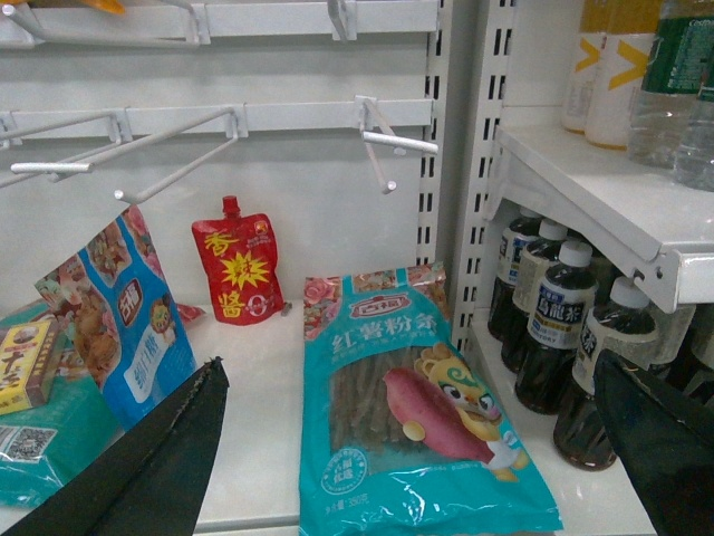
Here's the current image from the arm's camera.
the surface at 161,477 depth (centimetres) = 7.2
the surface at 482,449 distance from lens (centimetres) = 38.0
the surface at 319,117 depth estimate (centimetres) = 51.5
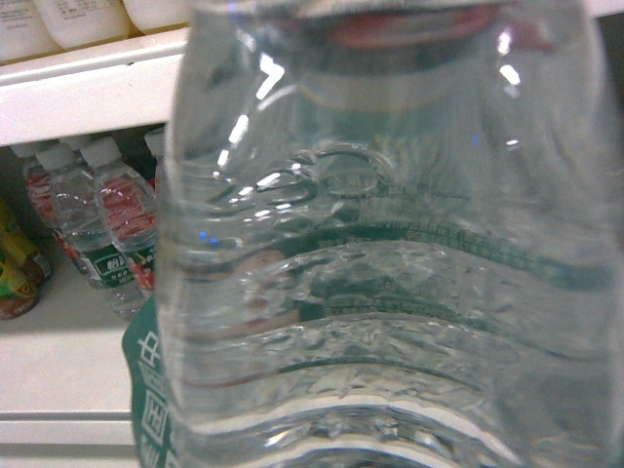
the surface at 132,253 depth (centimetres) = 40.7
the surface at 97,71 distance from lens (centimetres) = 18.6
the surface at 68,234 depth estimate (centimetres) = 42.5
